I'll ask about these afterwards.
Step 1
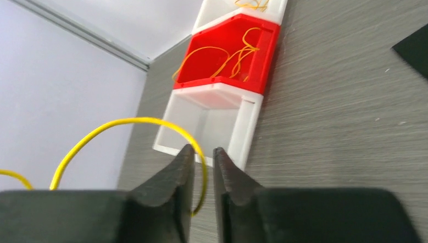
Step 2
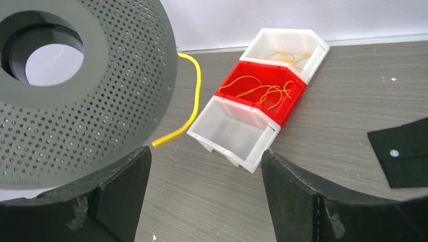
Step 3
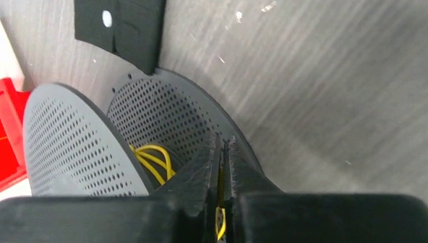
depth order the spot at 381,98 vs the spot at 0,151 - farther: the spot at 0,151
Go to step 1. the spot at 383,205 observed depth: 3.4 centimetres
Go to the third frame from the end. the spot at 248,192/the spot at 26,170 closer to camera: the spot at 248,192
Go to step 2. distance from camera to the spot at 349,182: 41.1 centimetres
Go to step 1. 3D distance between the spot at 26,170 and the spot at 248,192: 75.8 centimetres
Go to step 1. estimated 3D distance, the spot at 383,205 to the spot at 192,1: 65.2 centimetres
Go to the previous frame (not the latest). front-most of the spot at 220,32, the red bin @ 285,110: the red bin @ 285,110
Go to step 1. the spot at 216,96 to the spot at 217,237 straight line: 21.8 centimetres
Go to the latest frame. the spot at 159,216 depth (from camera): 4.3 centimetres
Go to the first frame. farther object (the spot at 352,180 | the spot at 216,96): the spot at 216,96
